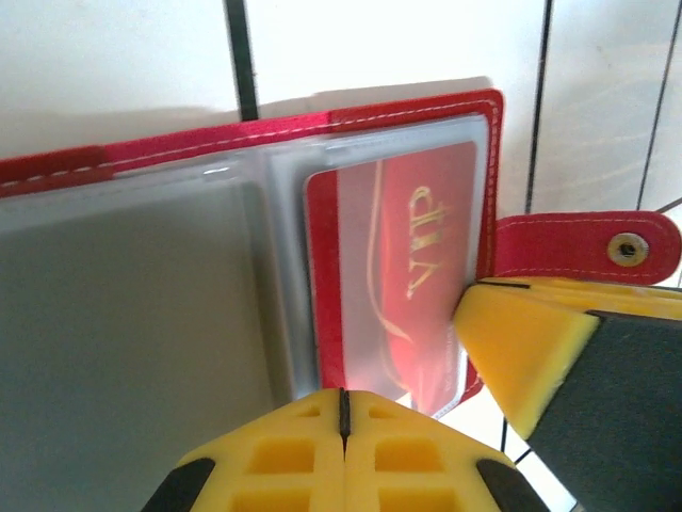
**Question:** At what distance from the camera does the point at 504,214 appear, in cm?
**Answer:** 14.0 centimeters

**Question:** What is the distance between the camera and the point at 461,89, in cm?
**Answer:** 11.2 centimeters

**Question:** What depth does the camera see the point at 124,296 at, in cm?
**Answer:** 7.1 centimeters

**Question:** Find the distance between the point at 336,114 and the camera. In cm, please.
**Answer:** 8.6 centimeters

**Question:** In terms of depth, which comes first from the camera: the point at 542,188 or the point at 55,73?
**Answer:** The point at 55,73

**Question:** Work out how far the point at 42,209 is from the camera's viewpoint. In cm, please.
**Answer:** 6.2 centimeters

